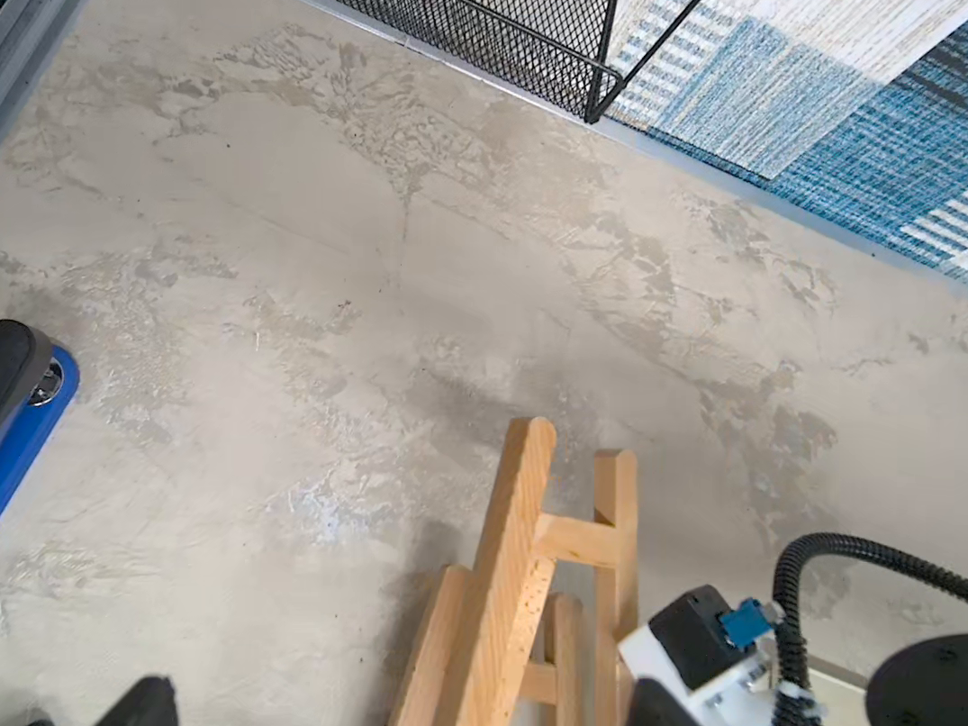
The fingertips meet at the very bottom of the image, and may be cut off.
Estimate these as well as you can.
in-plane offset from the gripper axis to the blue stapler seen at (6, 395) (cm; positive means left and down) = (18.6, 5.0)
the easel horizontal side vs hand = right
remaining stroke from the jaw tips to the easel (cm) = 10.2
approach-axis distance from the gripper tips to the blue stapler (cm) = 18.3
